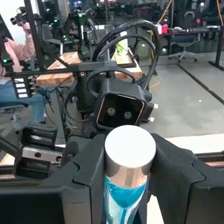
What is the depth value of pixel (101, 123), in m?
Approximately 0.227 metres.

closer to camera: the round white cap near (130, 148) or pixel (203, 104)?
The round white cap near (130, 148).

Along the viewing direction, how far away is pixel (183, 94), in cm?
Approximately 309.4 centimetres.

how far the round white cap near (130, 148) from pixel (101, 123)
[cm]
Approximately 14.1 centimetres.

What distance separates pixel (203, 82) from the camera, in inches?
Approximately 135.8 inches.

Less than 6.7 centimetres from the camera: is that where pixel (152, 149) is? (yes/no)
No.

